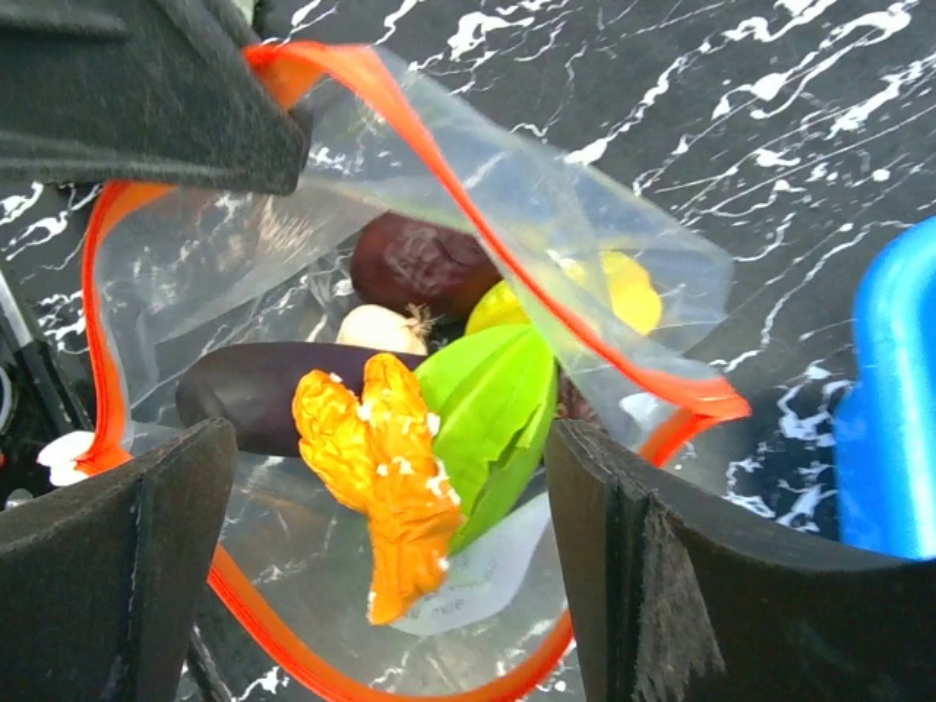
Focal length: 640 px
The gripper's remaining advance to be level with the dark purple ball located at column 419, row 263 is 6.0 inches.
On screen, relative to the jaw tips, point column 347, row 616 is lower.
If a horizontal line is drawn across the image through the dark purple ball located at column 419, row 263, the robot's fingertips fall below it.
